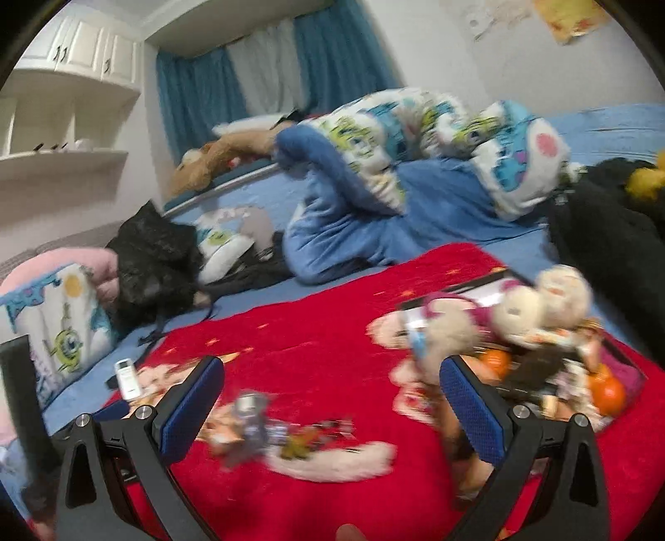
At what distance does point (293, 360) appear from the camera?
0.413 meters

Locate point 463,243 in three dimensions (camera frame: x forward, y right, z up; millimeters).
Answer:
(631, 362, 106)

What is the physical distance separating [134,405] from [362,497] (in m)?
0.454

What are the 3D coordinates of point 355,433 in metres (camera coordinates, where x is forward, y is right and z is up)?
(0.235, 0.026, -0.158)

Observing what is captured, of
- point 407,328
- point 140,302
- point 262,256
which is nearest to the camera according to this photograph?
point 407,328

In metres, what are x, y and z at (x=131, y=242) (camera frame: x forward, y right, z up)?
(0.873, -0.888, 0.178)

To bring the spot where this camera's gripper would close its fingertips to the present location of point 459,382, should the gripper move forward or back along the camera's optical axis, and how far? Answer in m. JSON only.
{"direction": "back", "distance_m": 0.041}

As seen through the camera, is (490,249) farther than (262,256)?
No

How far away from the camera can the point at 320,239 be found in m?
0.775

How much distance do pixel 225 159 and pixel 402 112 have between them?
88.4 centimetres

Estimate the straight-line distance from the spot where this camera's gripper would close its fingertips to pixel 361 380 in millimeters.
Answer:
211

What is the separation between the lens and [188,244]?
1.079 metres

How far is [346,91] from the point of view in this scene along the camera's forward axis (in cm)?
148.3

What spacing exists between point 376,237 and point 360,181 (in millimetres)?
175

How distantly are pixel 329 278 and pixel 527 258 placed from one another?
1.805ft

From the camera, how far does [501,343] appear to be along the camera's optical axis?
0.216m

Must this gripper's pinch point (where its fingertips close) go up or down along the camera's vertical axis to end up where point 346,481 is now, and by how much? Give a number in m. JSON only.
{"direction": "down", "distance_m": 0.140}

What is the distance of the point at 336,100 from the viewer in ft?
4.962

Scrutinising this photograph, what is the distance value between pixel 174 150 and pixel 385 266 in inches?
62.29

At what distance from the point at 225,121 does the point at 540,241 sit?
209.6 centimetres

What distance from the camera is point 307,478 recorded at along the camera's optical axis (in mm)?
186

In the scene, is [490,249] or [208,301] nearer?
[490,249]

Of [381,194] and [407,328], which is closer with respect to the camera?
[407,328]

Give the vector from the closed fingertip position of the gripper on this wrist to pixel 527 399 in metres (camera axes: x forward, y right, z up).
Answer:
(0.012, 0.153, -0.055)

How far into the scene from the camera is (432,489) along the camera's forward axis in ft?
0.480

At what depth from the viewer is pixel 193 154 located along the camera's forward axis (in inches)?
47.71

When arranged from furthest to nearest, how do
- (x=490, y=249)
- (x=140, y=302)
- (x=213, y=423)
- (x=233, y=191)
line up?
(x=233, y=191) > (x=140, y=302) > (x=490, y=249) > (x=213, y=423)
